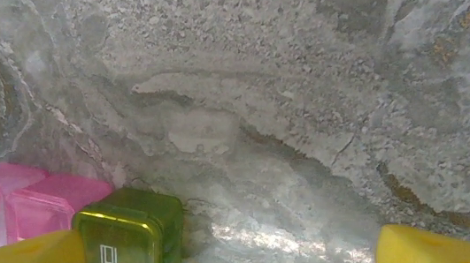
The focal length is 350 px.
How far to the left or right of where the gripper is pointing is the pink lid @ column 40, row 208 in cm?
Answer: Left by 6.1 centimetres
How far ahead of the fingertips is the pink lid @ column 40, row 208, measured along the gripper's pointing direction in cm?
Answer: 1.7 centimetres
